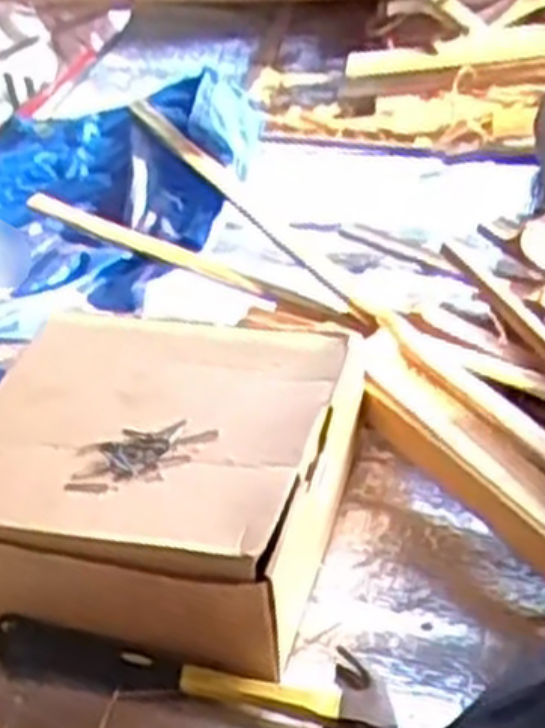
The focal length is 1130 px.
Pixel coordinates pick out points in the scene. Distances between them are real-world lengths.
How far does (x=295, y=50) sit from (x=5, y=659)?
1.031 metres

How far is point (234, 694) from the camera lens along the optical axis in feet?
2.311

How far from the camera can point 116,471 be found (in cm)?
74.9

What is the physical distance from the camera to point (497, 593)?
2.572ft

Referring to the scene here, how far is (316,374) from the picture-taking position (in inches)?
32.38

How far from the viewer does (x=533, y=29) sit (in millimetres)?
1355

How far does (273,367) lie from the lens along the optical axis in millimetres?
832

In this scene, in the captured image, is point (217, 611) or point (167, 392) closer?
point (217, 611)

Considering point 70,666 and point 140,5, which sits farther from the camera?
point 140,5

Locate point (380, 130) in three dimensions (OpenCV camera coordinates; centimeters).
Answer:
(12.2, -26.8, 136.9)

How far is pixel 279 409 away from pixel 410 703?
0.217 meters

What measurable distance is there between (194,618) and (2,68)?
6.215 ft

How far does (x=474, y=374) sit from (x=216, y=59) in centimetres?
86.6

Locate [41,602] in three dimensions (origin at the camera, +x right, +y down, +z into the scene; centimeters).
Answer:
(-15.7, 16.2, 74.7)

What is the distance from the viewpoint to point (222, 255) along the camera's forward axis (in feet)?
3.915

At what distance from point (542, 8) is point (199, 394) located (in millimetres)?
770

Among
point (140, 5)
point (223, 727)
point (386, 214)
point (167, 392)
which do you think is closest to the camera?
point (223, 727)

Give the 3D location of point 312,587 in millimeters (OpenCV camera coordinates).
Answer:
(28, 156, 785)

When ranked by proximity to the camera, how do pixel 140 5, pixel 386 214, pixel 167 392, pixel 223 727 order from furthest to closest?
pixel 140 5 > pixel 386 214 > pixel 167 392 > pixel 223 727

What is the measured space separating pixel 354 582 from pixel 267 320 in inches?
11.54

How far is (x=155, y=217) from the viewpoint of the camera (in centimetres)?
105.9

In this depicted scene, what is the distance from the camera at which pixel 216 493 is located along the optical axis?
0.726 metres

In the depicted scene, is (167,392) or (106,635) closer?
(106,635)
